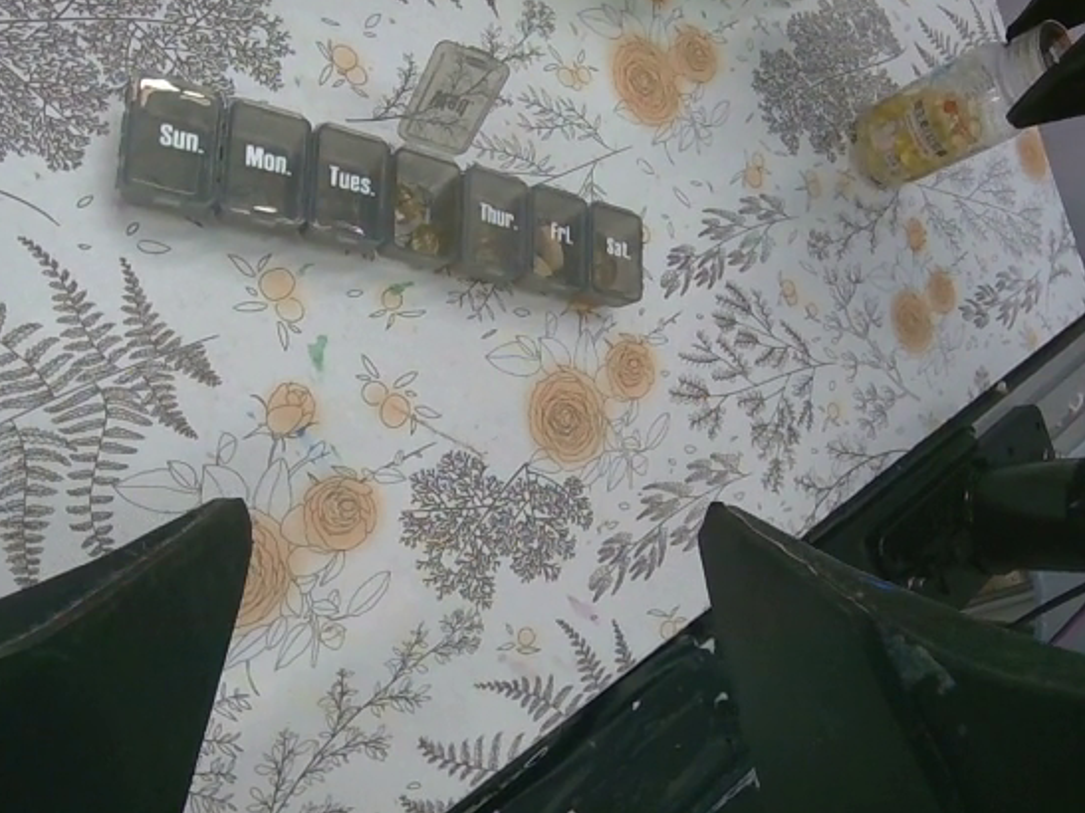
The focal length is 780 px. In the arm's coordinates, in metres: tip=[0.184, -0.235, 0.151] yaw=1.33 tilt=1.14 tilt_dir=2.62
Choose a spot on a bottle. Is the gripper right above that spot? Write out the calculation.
Bottle: at (949, 116)
Where the gripper would land: (273, 544)
Error right in the image ~ 0.320 m
Error up in the image ~ 0.226 m
Image right, in the arm's axes = (cos(yaw), sin(yaw)) = (cos(1.33), sin(1.33)) = (0.238, 0.971)
Image up, in the arm's axes = (-sin(yaw), cos(yaw)) = (-0.971, 0.238)
Move = error right * image right + error up * image up = 0.320 * (0.238, 0.971) + 0.226 * (-0.971, 0.238) = (-0.143, 0.365) m
Goal = tip + move = (0.184, -0.235) + (-0.143, 0.365) = (0.041, 0.130) m
Distance to move = sqrt((-0.143)**2 + 0.365**2) = 0.392 m
Lined up (within 0.02 m)? 0.392 >= 0.02, so no
